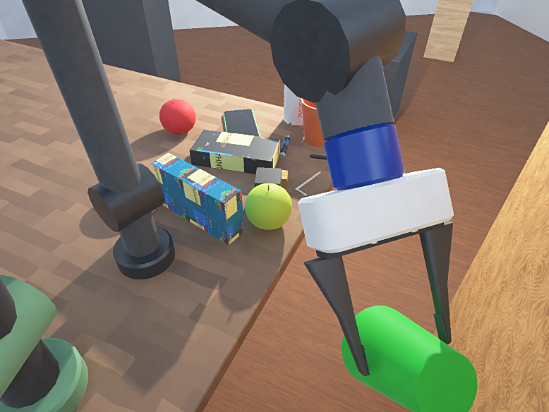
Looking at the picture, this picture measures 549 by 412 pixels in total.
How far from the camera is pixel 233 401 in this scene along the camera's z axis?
1268 mm

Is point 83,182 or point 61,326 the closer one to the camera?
point 61,326

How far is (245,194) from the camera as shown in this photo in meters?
0.769

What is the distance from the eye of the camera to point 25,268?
2.070ft

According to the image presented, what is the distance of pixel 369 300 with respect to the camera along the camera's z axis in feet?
5.093

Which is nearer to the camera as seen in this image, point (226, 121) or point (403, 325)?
point (403, 325)

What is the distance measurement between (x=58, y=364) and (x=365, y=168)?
1.451 feet

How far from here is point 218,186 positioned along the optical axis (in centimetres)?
63.6

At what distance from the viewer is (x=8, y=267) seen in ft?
2.072

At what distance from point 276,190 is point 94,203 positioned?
28.1cm

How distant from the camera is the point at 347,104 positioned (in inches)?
10.77

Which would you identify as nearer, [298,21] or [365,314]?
[298,21]

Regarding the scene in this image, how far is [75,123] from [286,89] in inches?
21.21

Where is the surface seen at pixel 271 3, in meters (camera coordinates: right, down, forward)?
(-0.002, -0.142, 0.277)

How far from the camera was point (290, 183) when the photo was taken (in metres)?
0.794

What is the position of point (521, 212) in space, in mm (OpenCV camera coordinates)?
(478, 13, 761)

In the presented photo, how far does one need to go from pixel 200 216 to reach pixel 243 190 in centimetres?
13.0
